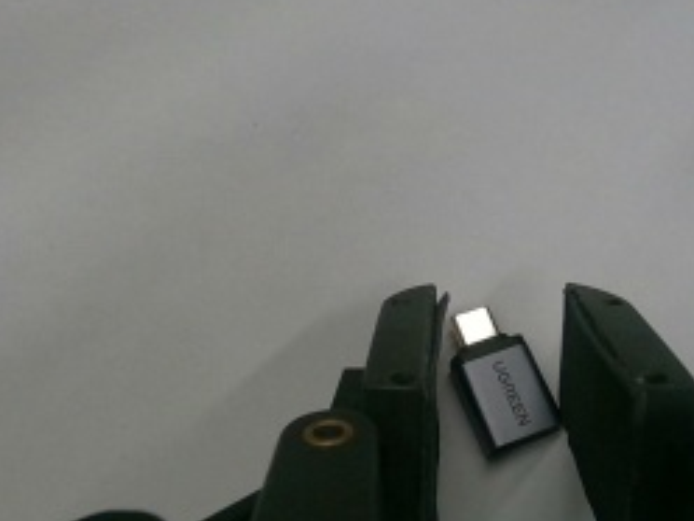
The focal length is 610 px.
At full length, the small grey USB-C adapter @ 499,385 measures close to 2.7 cm.
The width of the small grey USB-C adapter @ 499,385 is 1.4 cm.
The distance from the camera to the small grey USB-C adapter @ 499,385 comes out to 10.9 cm.
